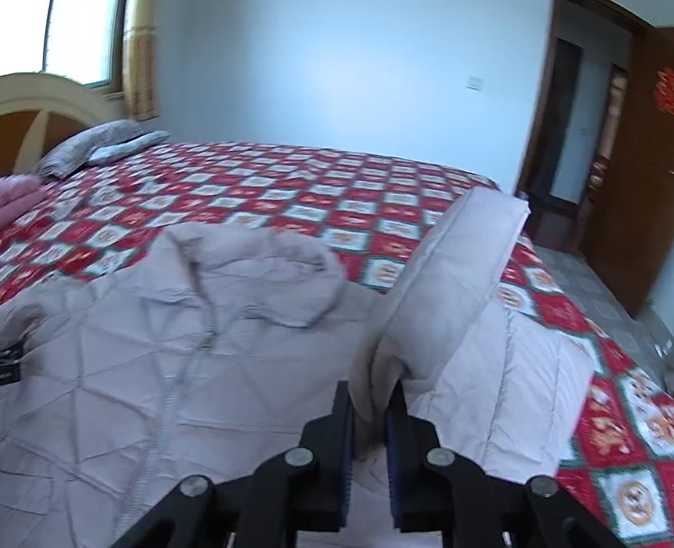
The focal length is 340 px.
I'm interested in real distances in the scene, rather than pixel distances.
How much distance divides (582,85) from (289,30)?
3235 mm

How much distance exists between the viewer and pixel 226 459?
20.6 centimetres

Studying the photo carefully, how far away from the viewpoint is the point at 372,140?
2.120 meters

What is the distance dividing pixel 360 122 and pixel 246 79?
86.1 cm

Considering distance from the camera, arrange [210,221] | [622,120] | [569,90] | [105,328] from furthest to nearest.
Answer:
[569,90] > [622,120] > [210,221] > [105,328]

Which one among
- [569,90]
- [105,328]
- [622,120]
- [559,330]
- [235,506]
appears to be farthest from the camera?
[569,90]

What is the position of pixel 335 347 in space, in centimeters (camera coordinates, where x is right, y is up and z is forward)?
(-0.1, -6.8, 31.0)

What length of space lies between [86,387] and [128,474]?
100 mm

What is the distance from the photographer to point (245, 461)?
0.205 m

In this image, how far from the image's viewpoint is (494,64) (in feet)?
5.601

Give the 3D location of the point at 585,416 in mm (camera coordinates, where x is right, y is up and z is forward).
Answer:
(277, -154, 280)

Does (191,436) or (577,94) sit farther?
(577,94)

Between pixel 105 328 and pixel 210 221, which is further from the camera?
pixel 210 221

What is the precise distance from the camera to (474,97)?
1852mm

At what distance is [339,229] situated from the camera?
2.096 ft

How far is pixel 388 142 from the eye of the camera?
2107 mm

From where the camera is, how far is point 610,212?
1884mm

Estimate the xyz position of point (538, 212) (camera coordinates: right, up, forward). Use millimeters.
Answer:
(2238, 742, 3312)

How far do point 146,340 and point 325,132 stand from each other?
209.0 cm

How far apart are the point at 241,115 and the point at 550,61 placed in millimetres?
2130

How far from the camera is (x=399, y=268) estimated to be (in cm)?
52.8

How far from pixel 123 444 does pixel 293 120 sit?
2258 millimetres

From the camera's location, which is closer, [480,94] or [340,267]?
[340,267]
